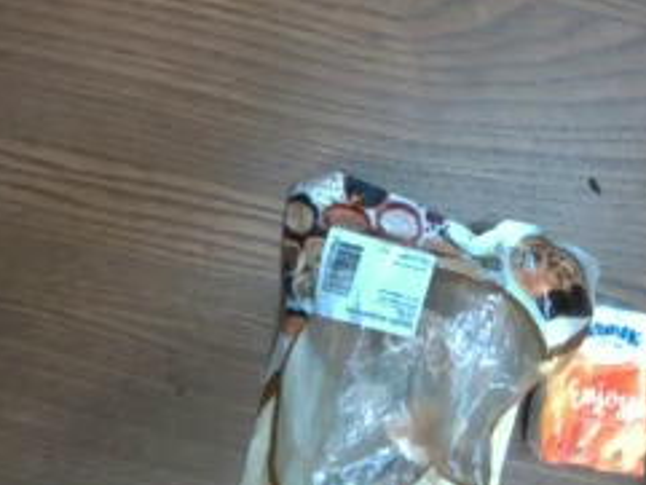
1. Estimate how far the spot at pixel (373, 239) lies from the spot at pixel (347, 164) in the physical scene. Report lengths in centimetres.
approximately 4.7 centimetres
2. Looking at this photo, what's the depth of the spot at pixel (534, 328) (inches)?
approximately 14.7 inches
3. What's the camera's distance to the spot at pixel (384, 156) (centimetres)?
approximately 41.3 centimetres
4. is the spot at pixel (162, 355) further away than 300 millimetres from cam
yep
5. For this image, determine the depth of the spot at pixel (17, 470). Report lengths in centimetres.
approximately 40.3 centimetres
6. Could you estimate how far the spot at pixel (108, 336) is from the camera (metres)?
approximately 0.406 metres
